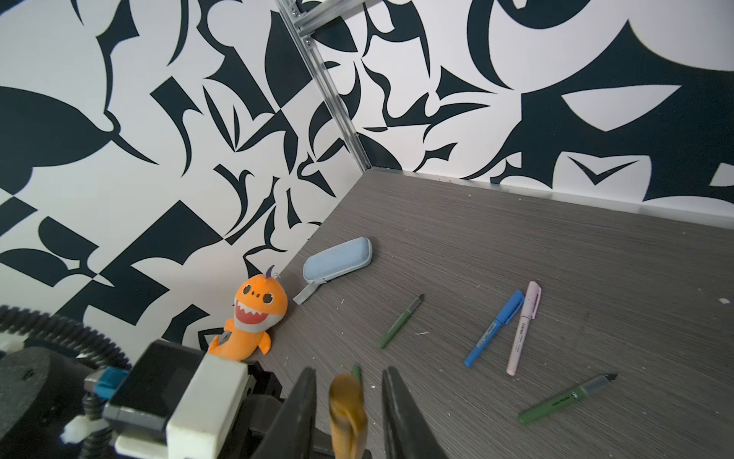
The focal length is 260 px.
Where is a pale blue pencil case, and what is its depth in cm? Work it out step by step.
Location: (338, 260)
Endpoints: (320, 251), (336, 277)
Span in the image = sqrt((336 - 320)**2 + (277 - 251)**2) = 31 px
Physical span ~ 7.5 cm
Depth = focal length * physical span / span in the image = 260 * 7.5 / 31 = 62.9 cm
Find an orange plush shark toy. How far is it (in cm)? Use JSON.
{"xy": [256, 313], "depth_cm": 56.2}
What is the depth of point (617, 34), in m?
0.32
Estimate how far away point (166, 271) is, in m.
0.61
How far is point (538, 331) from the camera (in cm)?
37.1
